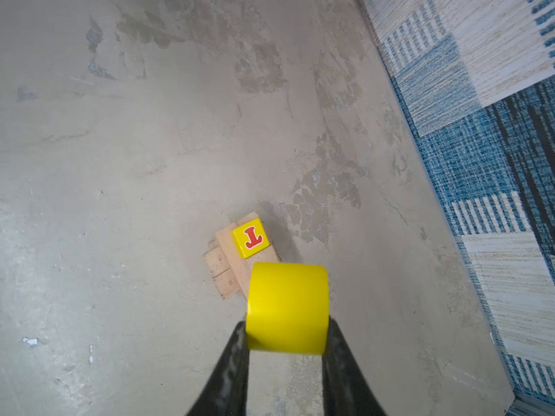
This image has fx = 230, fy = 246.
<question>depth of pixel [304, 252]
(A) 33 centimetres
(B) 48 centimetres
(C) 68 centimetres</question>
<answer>(A) 33 centimetres</answer>
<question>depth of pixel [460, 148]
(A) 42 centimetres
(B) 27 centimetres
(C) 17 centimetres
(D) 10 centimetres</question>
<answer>(A) 42 centimetres</answer>
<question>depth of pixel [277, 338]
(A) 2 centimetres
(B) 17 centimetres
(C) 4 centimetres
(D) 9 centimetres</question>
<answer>(D) 9 centimetres</answer>
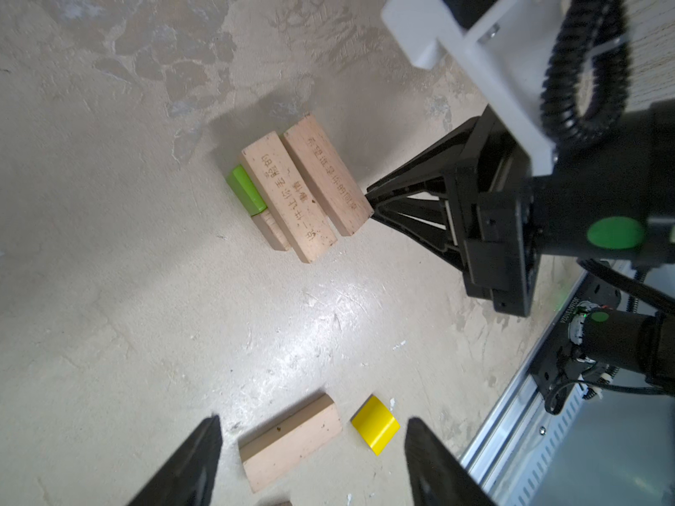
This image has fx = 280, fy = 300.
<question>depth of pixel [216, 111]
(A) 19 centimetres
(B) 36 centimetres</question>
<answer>(A) 19 centimetres</answer>
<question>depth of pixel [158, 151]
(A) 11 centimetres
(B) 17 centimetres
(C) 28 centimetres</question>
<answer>(B) 17 centimetres</answer>
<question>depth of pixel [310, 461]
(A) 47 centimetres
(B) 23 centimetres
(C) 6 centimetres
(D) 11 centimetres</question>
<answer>(B) 23 centimetres</answer>
